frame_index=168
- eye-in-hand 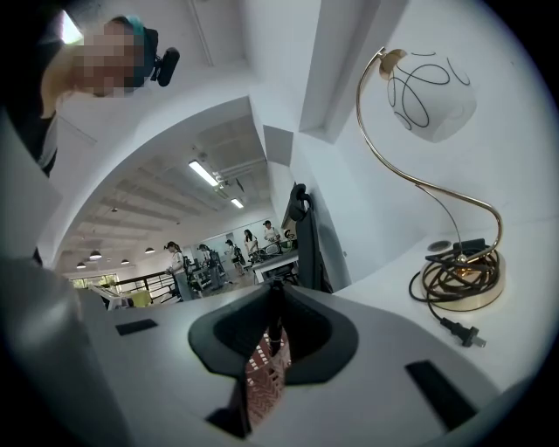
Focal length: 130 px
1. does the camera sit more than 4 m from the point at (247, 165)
no
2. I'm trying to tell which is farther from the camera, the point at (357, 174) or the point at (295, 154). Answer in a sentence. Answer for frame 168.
I'd go with the point at (295, 154).
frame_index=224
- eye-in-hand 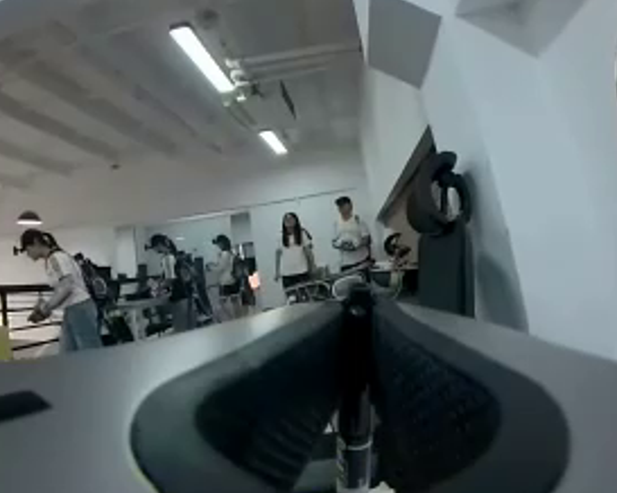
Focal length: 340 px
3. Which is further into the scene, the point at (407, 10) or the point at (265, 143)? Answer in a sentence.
The point at (265, 143) sits farther back.
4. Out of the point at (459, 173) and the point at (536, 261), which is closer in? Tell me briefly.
Should be the point at (536, 261).
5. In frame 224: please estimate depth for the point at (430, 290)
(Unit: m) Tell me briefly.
About 0.83 m.
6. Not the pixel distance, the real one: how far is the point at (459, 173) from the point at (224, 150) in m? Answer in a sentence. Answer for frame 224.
It comes to 4.77 m.
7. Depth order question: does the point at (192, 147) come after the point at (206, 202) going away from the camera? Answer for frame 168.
no
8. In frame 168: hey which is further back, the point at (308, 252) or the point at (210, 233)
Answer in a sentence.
The more distant is the point at (210, 233).
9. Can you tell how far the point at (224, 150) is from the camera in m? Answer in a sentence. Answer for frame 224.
It's 5.11 m away.
